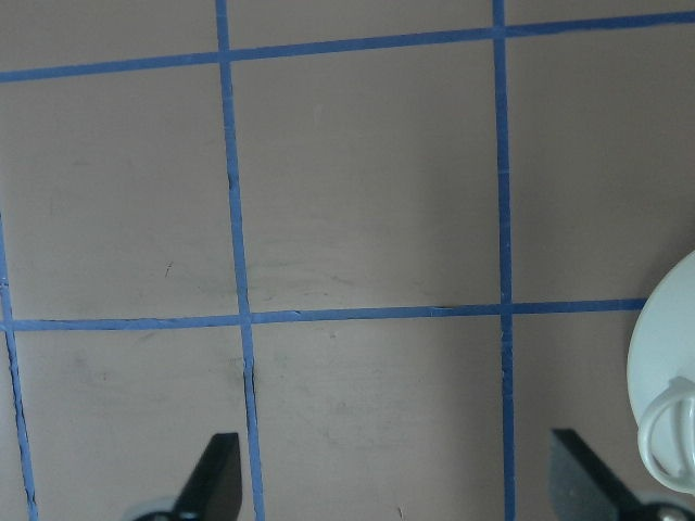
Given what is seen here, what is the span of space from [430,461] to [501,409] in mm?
82

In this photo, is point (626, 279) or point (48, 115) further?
point (48, 115)

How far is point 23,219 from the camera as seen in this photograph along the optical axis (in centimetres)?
48.1

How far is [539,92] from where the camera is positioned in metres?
0.426

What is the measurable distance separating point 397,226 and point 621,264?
0.196 metres

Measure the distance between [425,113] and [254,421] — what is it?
1.070 ft

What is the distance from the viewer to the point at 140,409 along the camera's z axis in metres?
0.491

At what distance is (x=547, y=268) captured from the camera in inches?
17.34

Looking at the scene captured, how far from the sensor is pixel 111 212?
0.472 meters

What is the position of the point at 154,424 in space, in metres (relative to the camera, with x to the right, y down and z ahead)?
(-0.193, 0.162, 0.491)

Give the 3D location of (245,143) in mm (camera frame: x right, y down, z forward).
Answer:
(-96, -105, 454)

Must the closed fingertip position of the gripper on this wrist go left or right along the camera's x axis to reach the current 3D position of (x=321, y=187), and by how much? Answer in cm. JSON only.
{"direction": "left", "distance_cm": 3.9}

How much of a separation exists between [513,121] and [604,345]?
0.697ft

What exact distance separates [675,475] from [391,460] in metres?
0.230

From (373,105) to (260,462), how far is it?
35.1cm

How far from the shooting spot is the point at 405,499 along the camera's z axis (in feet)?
1.559

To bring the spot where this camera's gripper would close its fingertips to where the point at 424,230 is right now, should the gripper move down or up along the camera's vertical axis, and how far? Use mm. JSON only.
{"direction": "up", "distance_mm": 84}

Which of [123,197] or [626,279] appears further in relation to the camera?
[123,197]

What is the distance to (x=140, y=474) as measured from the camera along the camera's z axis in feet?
1.635

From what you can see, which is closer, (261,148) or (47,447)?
(261,148)

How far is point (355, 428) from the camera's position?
1.549 feet

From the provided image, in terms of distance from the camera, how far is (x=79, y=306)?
485mm

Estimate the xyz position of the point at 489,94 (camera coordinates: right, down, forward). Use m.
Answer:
(0.117, -0.141, 0.430)

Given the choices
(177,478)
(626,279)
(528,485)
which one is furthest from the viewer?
(177,478)

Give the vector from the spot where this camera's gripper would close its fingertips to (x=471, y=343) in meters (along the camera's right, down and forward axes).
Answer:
(0.096, 0.017, 0.293)

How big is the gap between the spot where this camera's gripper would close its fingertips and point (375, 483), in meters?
0.351

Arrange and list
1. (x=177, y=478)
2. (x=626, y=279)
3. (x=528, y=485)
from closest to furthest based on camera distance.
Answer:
(x=626, y=279) → (x=528, y=485) → (x=177, y=478)
